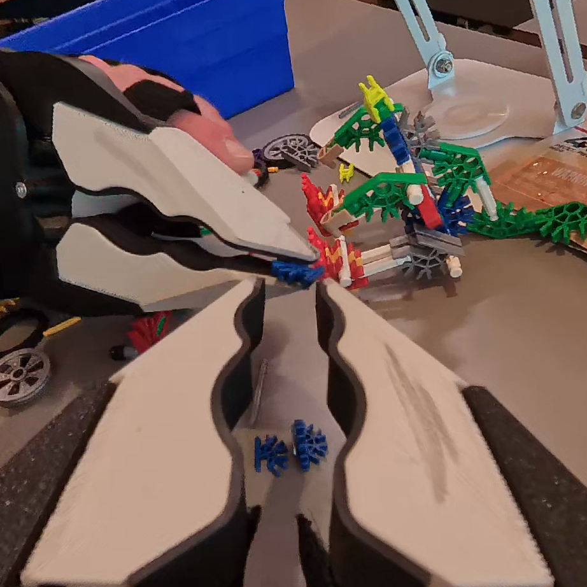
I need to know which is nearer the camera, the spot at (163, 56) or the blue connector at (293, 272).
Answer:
blue connector at (293, 272)
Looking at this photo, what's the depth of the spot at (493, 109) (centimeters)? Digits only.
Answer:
39.1
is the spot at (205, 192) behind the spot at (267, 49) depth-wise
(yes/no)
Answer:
No.
